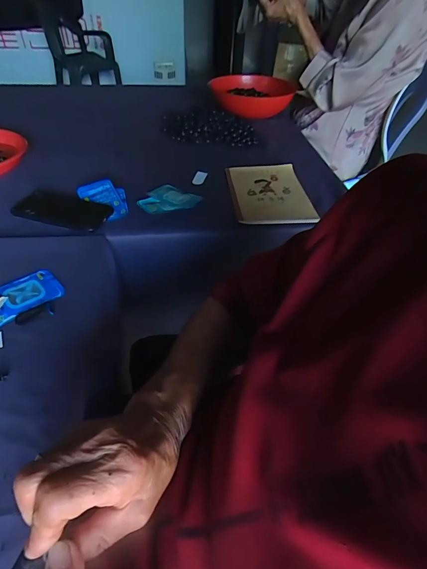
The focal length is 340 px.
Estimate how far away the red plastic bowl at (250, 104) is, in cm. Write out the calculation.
Edges: (210, 88), (296, 88)
Actual size across the line of sight ≈ 24.8 cm
Size in pixels = 296 - 210 = 86 px
Depth = focal length · actual size / size in pixels = 340 · 24.8 / 86 = 98.0 cm
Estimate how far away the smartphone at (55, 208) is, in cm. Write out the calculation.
Edges: (19, 200), (106, 220)
Actual size across the line of sight ≈ 15.5 cm
Size in pixels = √((106 - 19)² + (220 - 200)²) = 89 px
Depth = focal length · actual size / size in pixels = 340 · 15.5 / 89 = 59.2 cm
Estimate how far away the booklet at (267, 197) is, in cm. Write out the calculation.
Edges: (225, 169), (319, 219)
Actual size across the line of sight ≈ 20.8 cm
Size in pixels = √((319 - 225)² + (219 - 169)²) = 106 px
Depth = focal length · actual size / size in pixels = 340 · 20.8 / 106 = 66.7 cm
